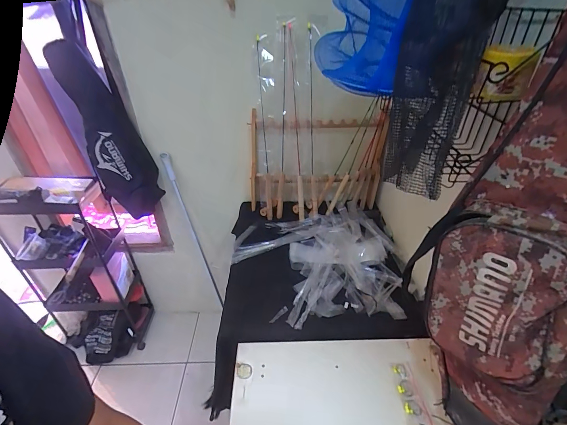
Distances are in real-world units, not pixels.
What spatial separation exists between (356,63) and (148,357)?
1485mm

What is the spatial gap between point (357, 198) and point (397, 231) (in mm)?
222

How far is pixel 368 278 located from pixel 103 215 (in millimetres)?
2115

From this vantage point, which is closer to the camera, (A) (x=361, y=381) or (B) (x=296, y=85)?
(A) (x=361, y=381)

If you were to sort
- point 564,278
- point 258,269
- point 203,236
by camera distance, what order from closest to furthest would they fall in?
point 564,278, point 258,269, point 203,236

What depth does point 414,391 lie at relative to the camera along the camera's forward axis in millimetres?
639

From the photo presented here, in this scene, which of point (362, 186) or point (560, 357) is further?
point (362, 186)

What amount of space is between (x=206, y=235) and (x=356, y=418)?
970 millimetres

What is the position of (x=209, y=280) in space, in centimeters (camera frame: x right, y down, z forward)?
(-33.7, 31.2, 138.0)

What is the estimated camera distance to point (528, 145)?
0.320 m

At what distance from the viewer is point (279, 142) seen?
3.376ft

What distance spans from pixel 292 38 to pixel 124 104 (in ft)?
1.876

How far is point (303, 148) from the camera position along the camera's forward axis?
1.056 m

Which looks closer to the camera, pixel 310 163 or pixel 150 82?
pixel 310 163

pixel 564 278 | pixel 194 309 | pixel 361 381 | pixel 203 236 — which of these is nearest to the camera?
pixel 564 278

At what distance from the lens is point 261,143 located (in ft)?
3.285

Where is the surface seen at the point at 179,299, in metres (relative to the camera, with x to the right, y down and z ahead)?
(-0.524, 0.438, 1.509)

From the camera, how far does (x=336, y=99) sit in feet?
3.010

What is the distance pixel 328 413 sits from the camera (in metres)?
0.621

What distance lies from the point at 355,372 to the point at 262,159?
0.685m

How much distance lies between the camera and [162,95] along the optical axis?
50.19 inches

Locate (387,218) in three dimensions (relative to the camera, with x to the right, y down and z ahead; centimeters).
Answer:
(41.9, 2.3, 121.1)

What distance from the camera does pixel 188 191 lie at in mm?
1351
